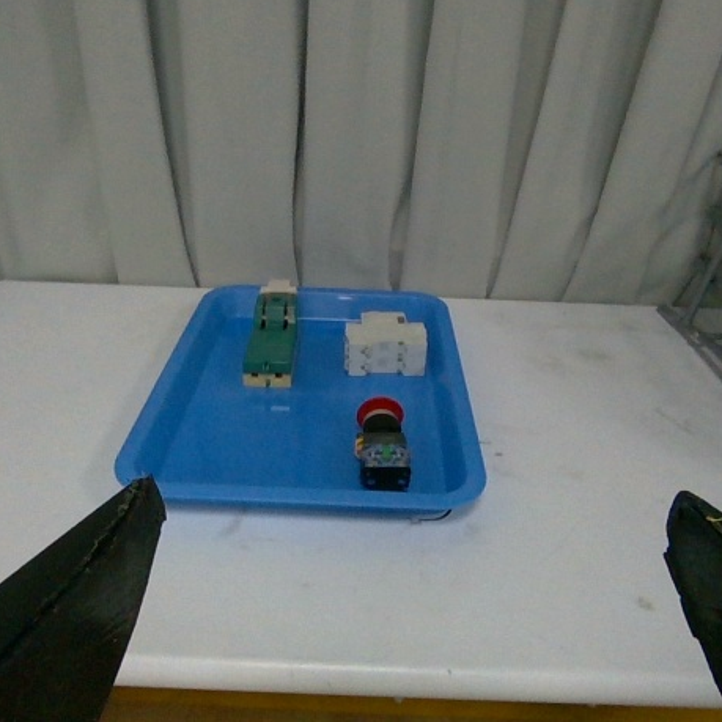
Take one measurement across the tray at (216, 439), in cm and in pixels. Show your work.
Actual span ~ 26.1 cm
Opposite edges: (154, 390), (469, 407)
Span in the image = sqrt((469 - 154)**2 + (407 - 390)**2) = 315 px
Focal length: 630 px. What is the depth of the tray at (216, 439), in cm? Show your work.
Depth = focal length * actual span / span in the image = 630 * 26.1 / 315 = 52.2 cm
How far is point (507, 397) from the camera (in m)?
0.580
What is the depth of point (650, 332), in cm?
69.4
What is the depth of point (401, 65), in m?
0.589
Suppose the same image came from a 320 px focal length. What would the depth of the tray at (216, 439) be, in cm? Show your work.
Depth = focal length * actual span / span in the image = 320 * 26.1 / 315 = 26.5 cm
